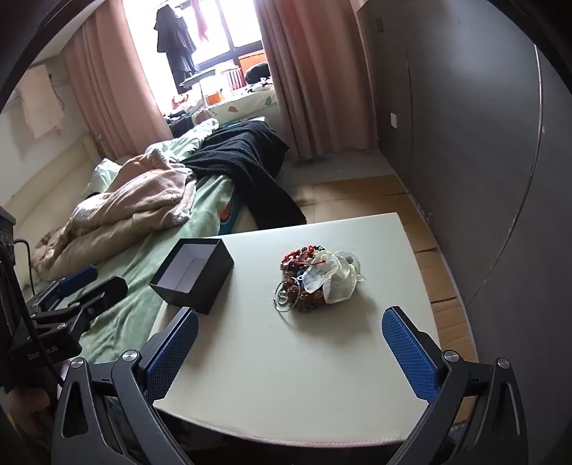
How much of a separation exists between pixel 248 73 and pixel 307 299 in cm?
192.7

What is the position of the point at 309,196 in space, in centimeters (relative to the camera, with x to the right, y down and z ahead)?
(12.2, -29.7, 129.9)

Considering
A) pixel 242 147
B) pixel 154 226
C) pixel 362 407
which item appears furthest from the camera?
pixel 242 147

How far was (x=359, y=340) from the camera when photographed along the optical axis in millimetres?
241

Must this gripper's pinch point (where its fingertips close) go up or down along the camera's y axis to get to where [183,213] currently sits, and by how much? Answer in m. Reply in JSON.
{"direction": "up", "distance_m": 0.128}

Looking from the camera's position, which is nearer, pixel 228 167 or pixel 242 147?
pixel 228 167

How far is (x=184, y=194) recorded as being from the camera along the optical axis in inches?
24.69

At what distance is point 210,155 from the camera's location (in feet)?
2.532

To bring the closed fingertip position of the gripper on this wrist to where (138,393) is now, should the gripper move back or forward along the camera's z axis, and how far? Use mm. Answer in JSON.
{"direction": "back", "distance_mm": 85}

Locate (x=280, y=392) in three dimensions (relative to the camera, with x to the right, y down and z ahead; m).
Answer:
(-0.011, 0.170, 0.217)

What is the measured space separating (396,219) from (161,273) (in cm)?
42.9

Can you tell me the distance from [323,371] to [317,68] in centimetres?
161.5

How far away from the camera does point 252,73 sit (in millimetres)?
1377

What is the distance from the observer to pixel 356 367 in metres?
0.218

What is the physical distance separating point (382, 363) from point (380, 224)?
0.239 metres

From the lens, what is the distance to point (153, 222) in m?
0.524

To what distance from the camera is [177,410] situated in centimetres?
20.8

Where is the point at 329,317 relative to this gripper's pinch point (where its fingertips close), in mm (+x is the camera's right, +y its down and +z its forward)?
(51, 56, 145)

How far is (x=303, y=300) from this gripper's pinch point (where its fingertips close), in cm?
15.3

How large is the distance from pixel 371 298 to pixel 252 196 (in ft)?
2.272

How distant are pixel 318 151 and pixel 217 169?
3.430 feet

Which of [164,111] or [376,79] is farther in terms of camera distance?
[164,111]

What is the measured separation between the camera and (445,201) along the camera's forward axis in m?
0.696

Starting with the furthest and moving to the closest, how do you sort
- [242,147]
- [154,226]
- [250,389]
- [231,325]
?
[242,147], [154,226], [231,325], [250,389]

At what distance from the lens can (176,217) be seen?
53.5 cm

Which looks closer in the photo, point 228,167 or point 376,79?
point 228,167

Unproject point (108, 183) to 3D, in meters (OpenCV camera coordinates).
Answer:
(-1.016, -0.354, 0.887)
